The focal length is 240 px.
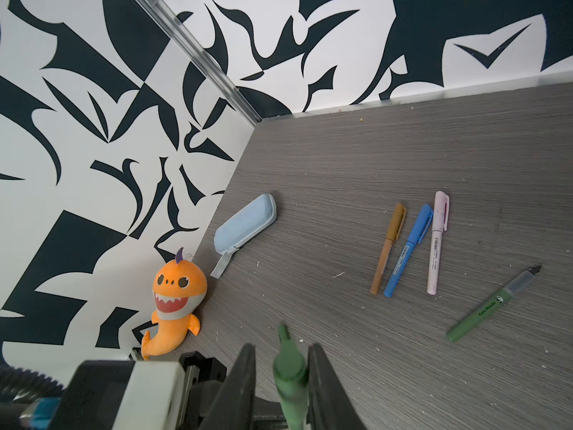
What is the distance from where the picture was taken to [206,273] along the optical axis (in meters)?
0.612

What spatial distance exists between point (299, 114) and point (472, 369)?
61.3cm

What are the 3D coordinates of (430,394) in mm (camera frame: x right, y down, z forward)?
(168, 194, 278)

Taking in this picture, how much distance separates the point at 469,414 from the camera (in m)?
0.254

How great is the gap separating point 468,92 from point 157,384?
1.766 ft

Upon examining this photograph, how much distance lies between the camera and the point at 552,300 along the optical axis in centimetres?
25.2

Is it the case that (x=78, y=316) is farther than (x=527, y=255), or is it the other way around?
(x=78, y=316)

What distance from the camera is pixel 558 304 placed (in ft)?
0.816

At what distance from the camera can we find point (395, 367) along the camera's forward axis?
1.011ft

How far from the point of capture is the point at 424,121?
0.428 meters

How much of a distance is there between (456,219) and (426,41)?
0.275 meters

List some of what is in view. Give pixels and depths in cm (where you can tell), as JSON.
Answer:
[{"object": "uncapped green pen", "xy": [494, 303], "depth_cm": 27.2}, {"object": "cap", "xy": [288, 366]}]

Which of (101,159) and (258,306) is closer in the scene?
(258,306)

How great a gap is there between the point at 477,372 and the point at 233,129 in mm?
759

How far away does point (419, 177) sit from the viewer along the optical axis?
0.392m

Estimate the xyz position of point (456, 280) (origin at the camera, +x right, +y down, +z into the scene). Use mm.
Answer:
(217, 78, 307)

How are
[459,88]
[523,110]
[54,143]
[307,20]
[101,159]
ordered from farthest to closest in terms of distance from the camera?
[101,159]
[54,143]
[307,20]
[459,88]
[523,110]

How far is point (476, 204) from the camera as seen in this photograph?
0.329 metres
